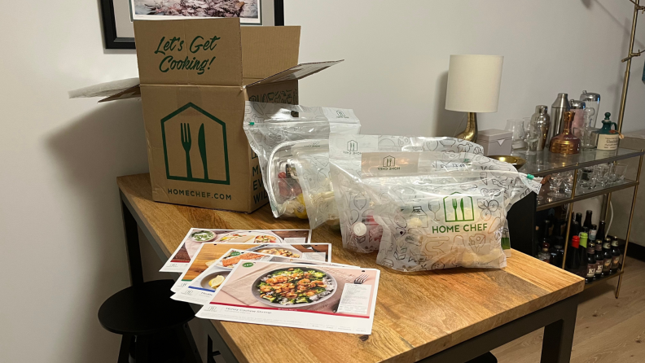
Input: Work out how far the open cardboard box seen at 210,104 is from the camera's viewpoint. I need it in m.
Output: 1.411 meters, roughly.
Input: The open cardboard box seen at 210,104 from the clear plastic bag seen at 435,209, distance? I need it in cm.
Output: roughly 58.2 centimeters
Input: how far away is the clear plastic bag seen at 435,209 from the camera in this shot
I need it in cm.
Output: Depth: 113.5 centimeters.
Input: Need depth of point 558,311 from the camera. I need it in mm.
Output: Around 1122 millimeters.
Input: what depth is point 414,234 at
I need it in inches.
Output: About 44.9 inches.
